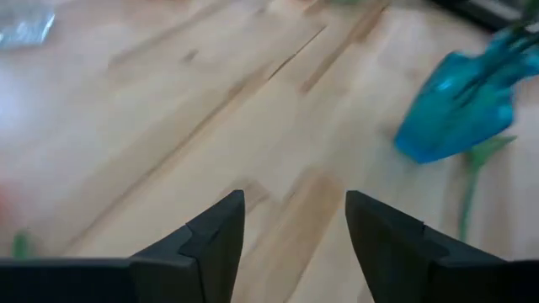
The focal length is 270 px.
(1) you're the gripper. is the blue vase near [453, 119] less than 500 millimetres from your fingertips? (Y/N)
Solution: Y
